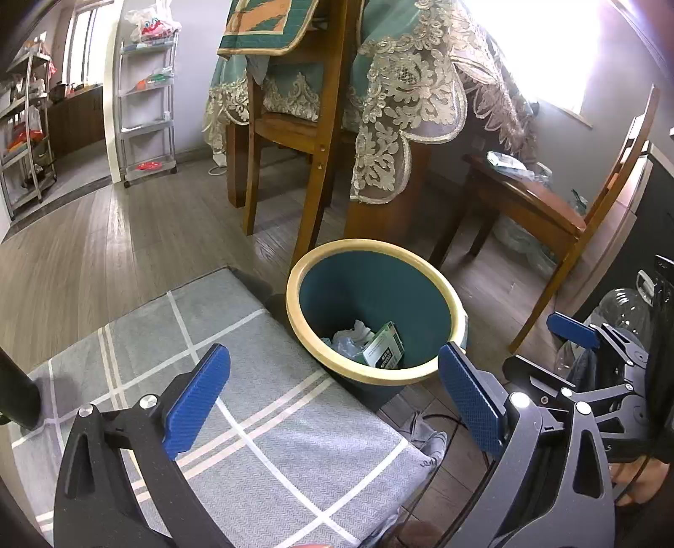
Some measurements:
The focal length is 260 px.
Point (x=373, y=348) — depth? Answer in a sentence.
It's roughly 0.413m from the lens.
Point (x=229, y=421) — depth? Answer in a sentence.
It's roughly 0.225m from the lens.
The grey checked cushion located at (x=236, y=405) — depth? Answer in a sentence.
It's roughly 0.241m from the lens.
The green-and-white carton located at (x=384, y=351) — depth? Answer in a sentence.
It's roughly 0.434m from the lens.
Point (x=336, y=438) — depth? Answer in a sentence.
It's roughly 0.231m from the lens.
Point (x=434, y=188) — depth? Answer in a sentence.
It's roughly 1.513m from the lens.
